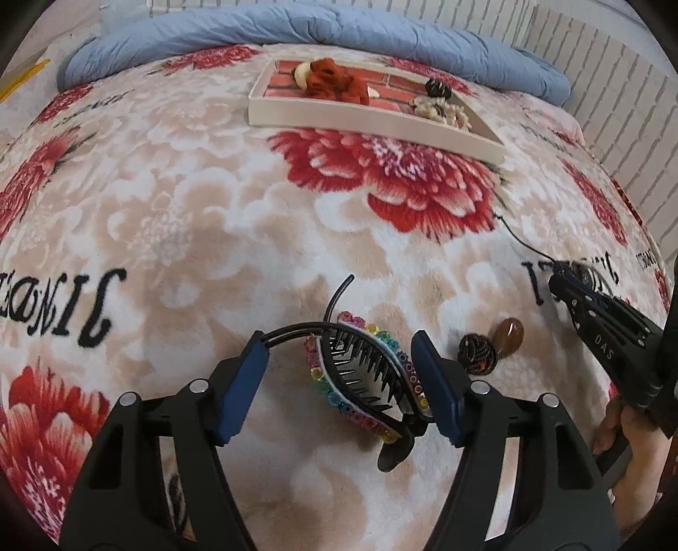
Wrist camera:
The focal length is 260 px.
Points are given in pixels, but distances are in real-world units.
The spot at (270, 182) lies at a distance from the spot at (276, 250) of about 7 cm.
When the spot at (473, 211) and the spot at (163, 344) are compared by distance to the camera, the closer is the spot at (163, 344).
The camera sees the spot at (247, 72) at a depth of 35 cm.
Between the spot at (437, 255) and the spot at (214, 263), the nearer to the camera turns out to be the spot at (214, 263).
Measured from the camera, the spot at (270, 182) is 20 cm away.
